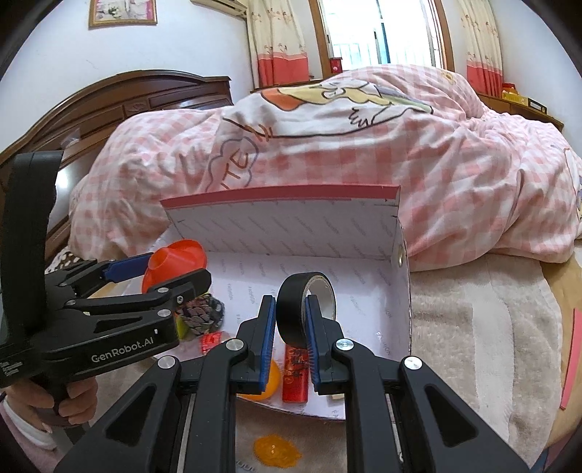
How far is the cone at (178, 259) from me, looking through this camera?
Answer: Roughly 0.159 meters.
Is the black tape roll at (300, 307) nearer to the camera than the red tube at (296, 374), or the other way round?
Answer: The black tape roll is the nearer one.
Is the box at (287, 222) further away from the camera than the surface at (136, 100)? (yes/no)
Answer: no
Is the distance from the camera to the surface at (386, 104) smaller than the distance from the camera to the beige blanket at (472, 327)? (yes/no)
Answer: no
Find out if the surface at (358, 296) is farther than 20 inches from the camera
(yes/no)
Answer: no
